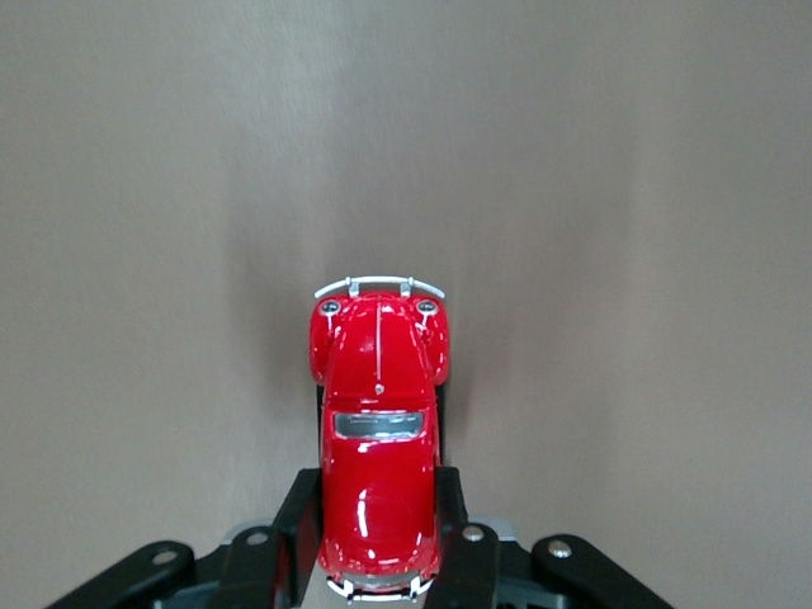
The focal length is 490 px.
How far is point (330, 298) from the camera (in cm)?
15.6
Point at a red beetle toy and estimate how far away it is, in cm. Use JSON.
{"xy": [378, 341], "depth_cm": 14.9}
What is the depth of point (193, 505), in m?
0.176
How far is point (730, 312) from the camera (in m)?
0.180
